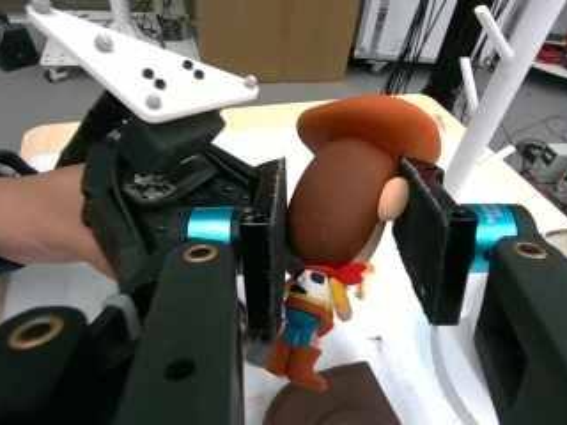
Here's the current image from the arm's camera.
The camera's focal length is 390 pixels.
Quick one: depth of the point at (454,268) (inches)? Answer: About 3.2in
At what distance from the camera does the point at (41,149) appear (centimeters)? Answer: About 43.8cm
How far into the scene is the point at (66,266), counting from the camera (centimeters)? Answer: About 32.6cm
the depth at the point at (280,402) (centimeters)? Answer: About 23.2cm
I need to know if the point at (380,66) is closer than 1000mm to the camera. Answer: No
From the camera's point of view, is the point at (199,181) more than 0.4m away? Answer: No
